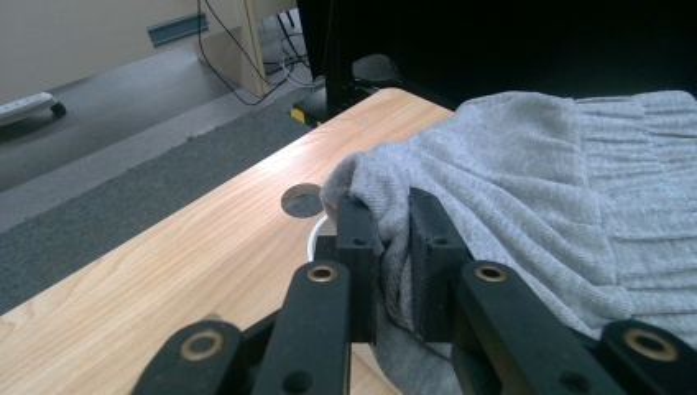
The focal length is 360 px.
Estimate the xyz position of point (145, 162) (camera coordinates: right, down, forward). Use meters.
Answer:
(-0.759, -0.131, 1.320)

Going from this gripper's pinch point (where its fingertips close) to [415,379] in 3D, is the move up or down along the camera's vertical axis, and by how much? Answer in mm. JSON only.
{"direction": "down", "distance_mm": 38}

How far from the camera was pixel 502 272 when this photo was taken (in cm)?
6.9

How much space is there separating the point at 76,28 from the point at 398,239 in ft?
4.46

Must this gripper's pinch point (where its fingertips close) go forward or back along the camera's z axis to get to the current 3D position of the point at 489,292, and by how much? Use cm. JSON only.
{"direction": "back", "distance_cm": 5.0}

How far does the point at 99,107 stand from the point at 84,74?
515 millimetres

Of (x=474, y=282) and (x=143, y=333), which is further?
(x=143, y=333)

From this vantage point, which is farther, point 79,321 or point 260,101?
point 260,101

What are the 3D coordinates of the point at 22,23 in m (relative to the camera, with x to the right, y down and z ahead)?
(-0.889, -0.471, 0.965)

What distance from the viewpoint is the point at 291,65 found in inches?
71.93

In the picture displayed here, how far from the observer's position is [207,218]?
1.182 ft

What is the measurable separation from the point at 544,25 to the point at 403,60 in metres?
0.62

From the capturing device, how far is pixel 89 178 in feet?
4.14

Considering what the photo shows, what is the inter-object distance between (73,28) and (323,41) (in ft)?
2.54

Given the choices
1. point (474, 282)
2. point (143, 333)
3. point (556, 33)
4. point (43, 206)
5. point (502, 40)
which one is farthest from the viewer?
point (43, 206)

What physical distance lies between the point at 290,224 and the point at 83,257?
3.270 ft

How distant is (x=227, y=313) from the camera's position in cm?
28.9

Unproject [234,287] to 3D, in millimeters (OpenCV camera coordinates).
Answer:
(-99, 77, 307)

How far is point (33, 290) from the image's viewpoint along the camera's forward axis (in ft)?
3.14

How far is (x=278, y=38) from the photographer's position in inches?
77.68

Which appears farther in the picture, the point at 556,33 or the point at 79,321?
the point at 556,33

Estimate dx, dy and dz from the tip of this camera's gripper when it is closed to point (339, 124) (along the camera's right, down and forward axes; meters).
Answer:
(-0.023, -0.104, 0.358)

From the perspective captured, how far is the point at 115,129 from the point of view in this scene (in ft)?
4.78

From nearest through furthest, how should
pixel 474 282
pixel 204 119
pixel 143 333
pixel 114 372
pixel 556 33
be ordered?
pixel 474 282
pixel 114 372
pixel 143 333
pixel 556 33
pixel 204 119

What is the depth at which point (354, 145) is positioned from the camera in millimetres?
440

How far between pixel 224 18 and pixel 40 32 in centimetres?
55.7

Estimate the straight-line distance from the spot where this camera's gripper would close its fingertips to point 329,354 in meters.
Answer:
0.07
